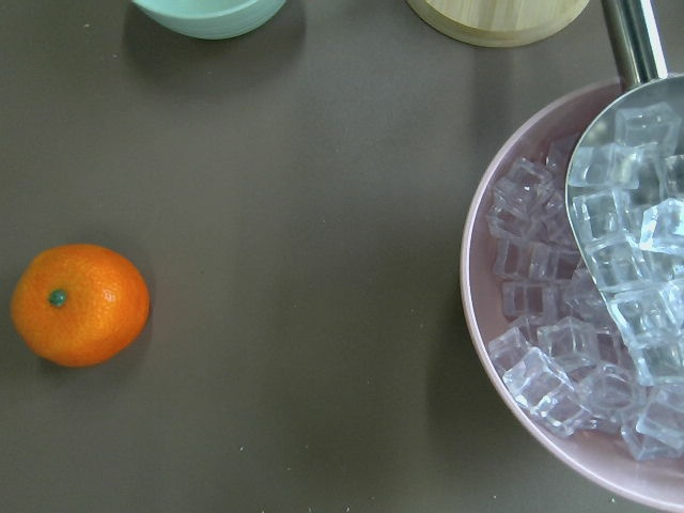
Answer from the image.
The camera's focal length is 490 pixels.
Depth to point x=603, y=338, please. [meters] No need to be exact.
0.25 m
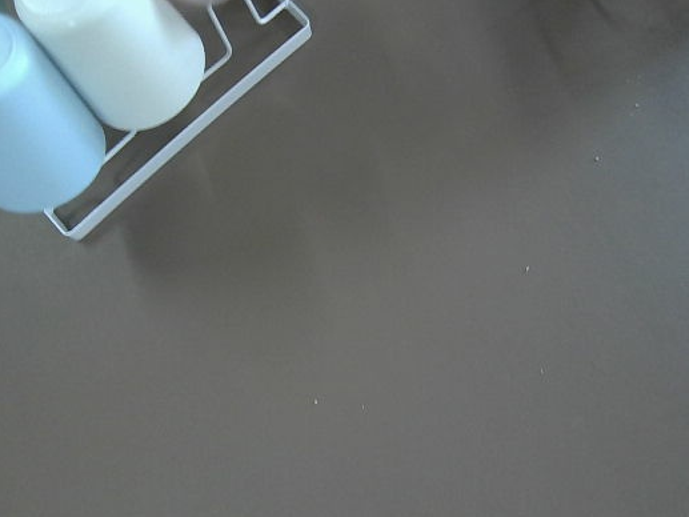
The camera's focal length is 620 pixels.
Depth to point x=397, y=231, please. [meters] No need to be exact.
0.42 m
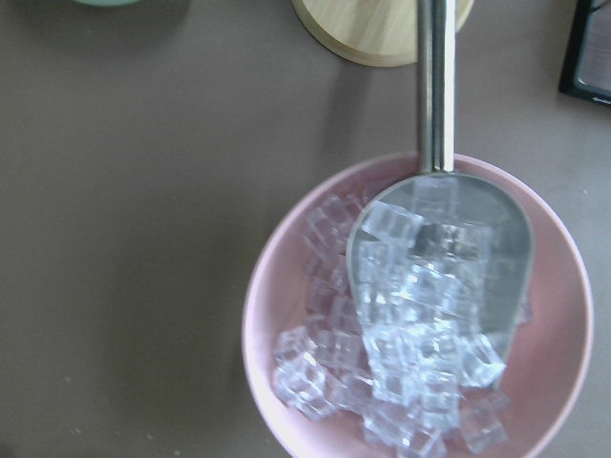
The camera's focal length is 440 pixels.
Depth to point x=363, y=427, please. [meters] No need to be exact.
0.29 m
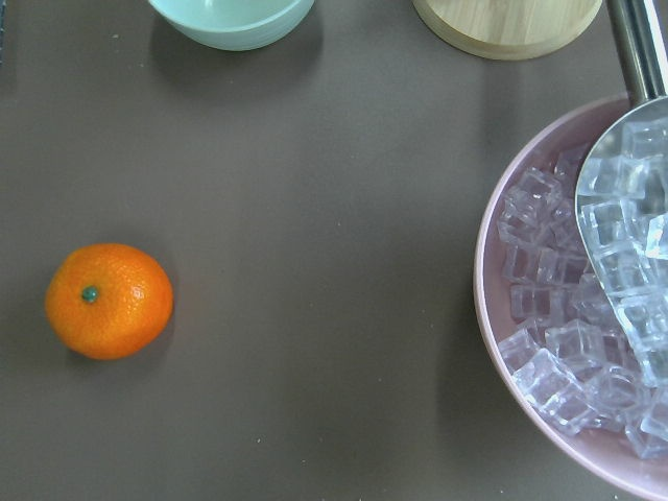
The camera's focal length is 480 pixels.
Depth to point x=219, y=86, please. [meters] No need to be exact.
0.37 m
